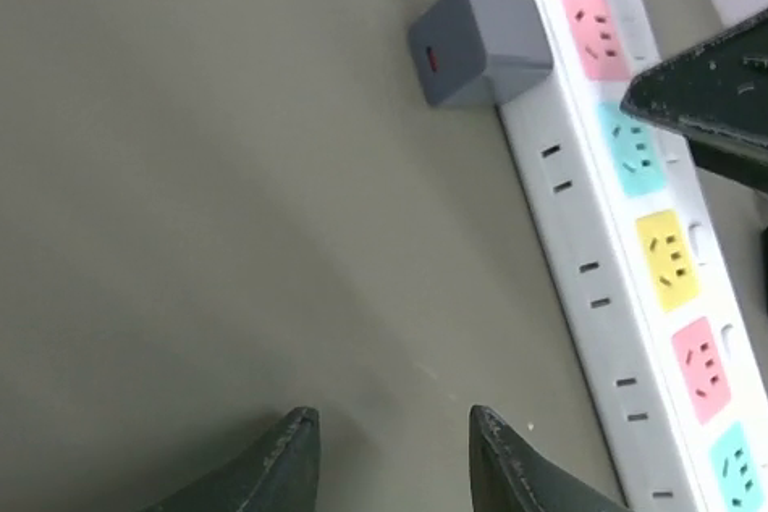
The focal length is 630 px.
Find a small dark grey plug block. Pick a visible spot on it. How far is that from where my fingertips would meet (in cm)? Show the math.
Where the fingertips would meet: at (390, 423), depth ≈ 14.9 cm
Small dark grey plug block: at (481, 50), depth ≈ 18.3 cm
Forward = object depth − fingertip depth = 18.3 − 14.9 = 3.4 cm
Right of the fingertips ≈ 2.7 cm
Down from the fingertips ≈ -10.4 cm
Total distance = √(forward² + right² + down²) = √(3.4² + 2.7² + (-10.4)²) = 11.3 cm
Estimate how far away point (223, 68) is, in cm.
15.6
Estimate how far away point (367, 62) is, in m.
0.189
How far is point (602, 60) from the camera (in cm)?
21.9
